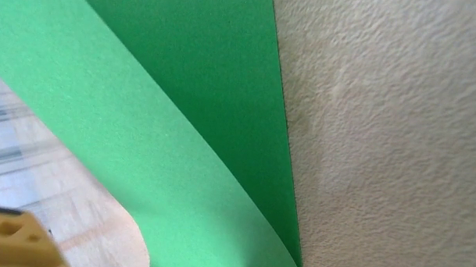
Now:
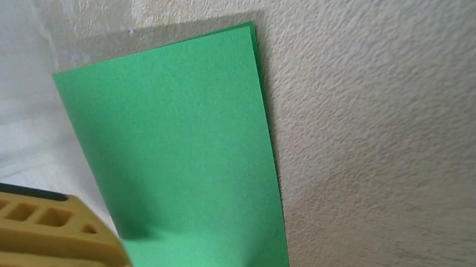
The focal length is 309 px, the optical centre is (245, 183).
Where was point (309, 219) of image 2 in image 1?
moved
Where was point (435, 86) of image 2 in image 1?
out of view
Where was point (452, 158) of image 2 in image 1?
out of view
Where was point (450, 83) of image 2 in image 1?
out of view
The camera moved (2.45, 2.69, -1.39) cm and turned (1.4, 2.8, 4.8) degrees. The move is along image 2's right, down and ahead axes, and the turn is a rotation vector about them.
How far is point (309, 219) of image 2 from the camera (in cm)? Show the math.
In image 1: it moved, so can't triangulate
Estimated depth ~ 6.7 cm
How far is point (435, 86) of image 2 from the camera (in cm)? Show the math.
In image 1: out of view, so can't triangulate
Estimated depth ~ 4.1 cm
